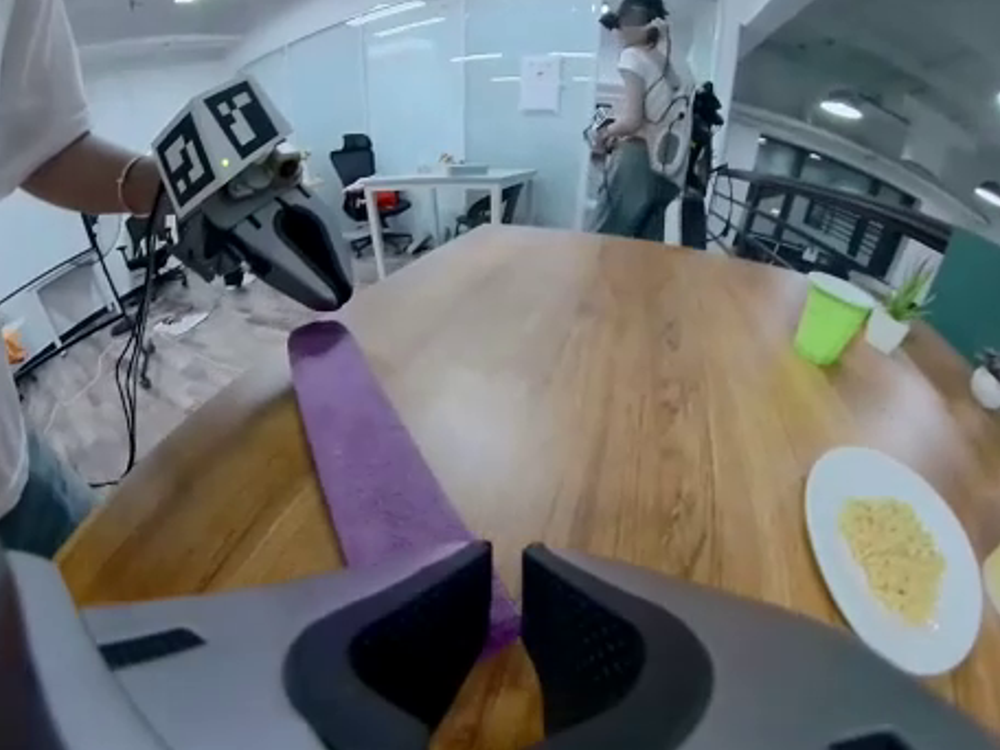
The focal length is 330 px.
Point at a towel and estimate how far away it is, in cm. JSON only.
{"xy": [373, 457], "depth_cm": 16.4}
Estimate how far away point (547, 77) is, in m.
2.048
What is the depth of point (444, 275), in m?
0.424
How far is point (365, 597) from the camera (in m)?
0.067
